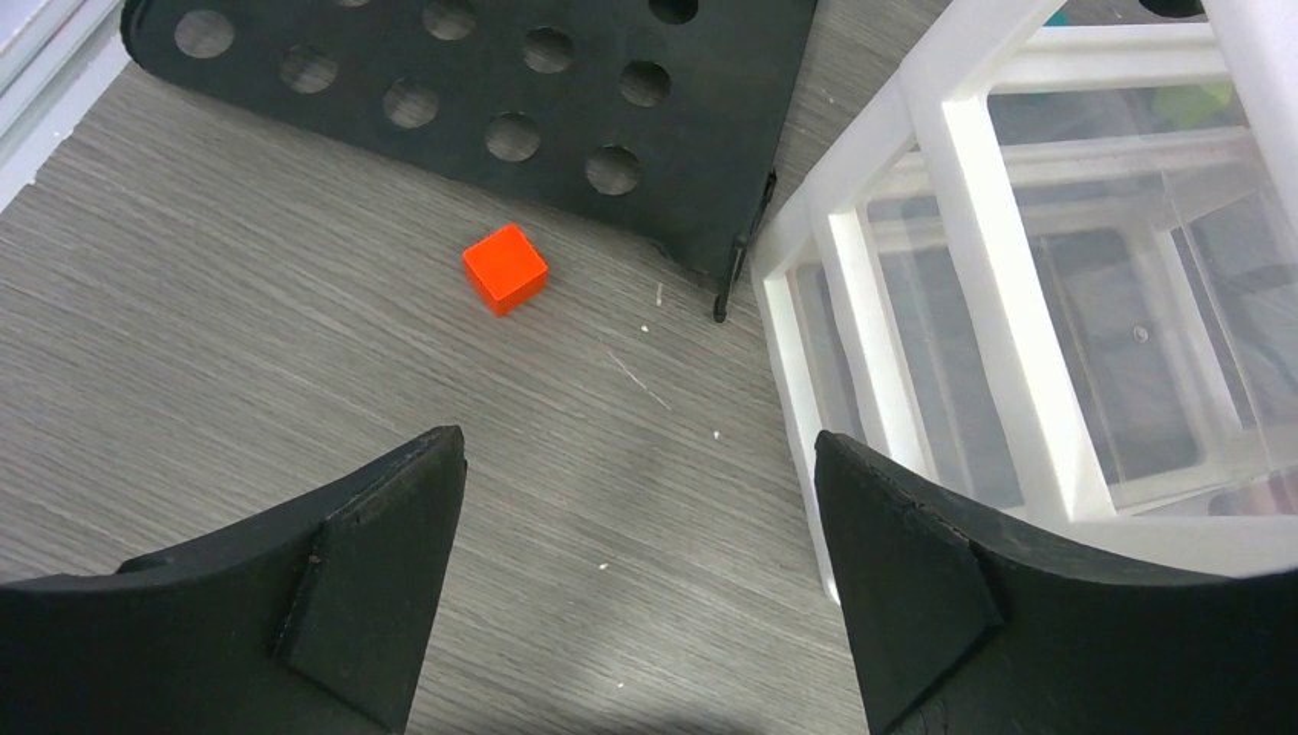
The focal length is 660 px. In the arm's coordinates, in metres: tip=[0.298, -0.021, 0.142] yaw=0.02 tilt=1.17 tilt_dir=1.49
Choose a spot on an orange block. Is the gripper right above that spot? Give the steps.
Orange block: at (507, 268)
Where the gripper would land: (573, 502)
Offset right in the image ≈ -0.031 m
Offset up in the image ≈ 0.088 m
Image right, in the arm's axes = (cos(yaw), sin(yaw)) = (cos(0.02), sin(0.02)) = (1.000, 0.020)
Image up, in the arm's axes = (-sin(yaw), cos(yaw)) = (-0.020, 1.000)
Move = offset right × image right + offset up × image up = -0.031 × (1.000, 0.020) + 0.088 × (-0.020, 1.000) = (-0.033, 0.087) m
New position = tip + move = (0.298, -0.021) + (-0.033, 0.087) = (0.265, 0.066) m
Distance to move = √((-0.033)² + 0.087²) = 0.093 m
Lined up (within 0.02 m)? 0.093 ≥ 0.02, so no
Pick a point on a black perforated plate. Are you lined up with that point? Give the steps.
Black perforated plate: at (651, 106)
Where the gripper would land: (573, 502)
Offset right in the image ≈ 0.029 m
Offset up in the image ≈ 0.178 m
Image right, in the arm's axes = (cos(yaw), sin(yaw)) = (cos(0.02), sin(0.02)) = (1.000, 0.020)
Image up, in the arm's axes = (-sin(yaw), cos(yaw)) = (-0.020, 1.000)
Move = offset right × image right + offset up × image up = 0.029 × (1.000, 0.020) + 0.178 × (-0.020, 1.000) = (0.025, 0.179) m
New position = tip + move = (0.298, -0.021) + (0.025, 0.179) = (0.323, 0.158) m
Distance to move = √(0.025² + 0.179²) = 0.181 m
Lined up (within 0.02 m)? 0.181 ≥ 0.02, so no
